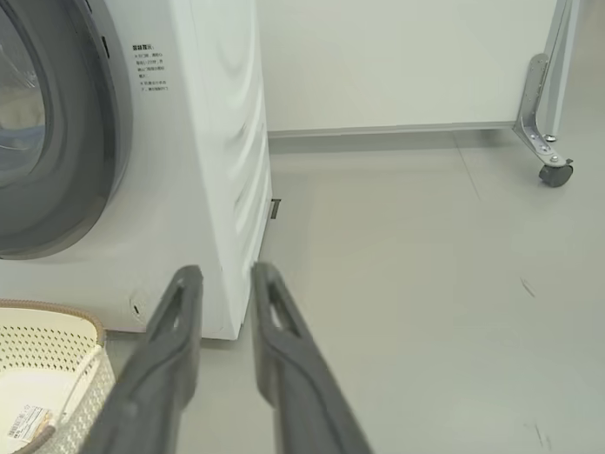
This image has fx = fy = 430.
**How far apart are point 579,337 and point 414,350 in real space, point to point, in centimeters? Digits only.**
24.0

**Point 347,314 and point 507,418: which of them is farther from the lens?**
point 347,314

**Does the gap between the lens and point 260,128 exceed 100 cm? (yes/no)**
no

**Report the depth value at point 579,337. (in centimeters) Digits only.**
70.5

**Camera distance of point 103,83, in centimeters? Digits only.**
37.5

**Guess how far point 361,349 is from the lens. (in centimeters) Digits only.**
69.0

